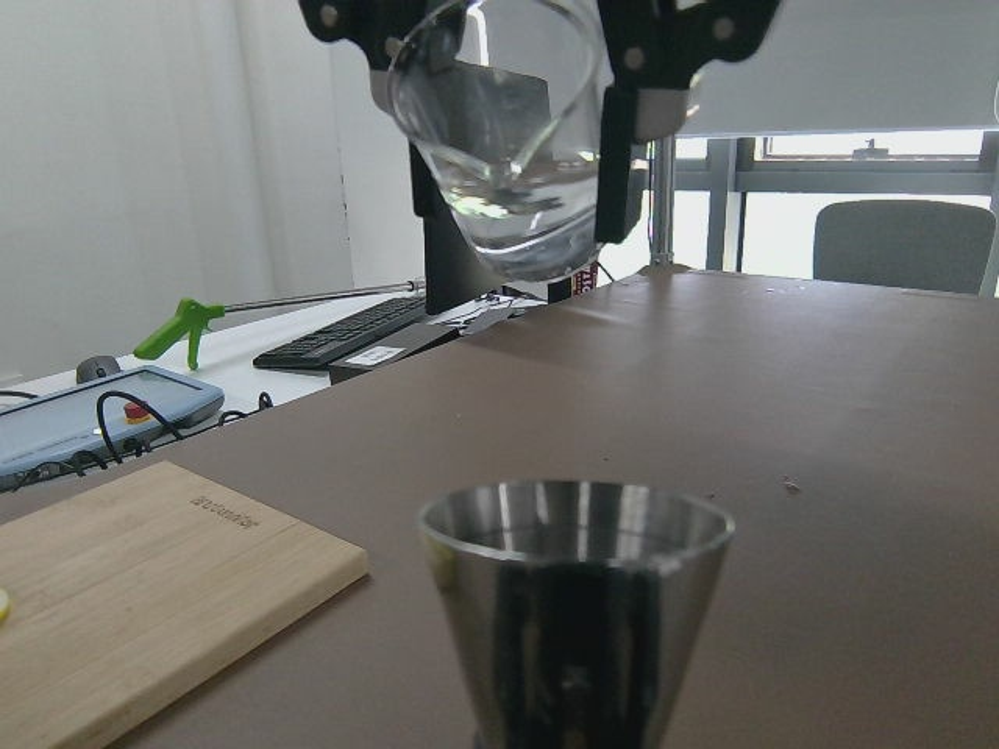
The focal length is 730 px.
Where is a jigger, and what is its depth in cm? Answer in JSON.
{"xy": [578, 584], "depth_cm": 9.0}
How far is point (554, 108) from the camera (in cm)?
16.8
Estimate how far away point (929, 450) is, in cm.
59.3
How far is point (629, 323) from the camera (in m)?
1.000
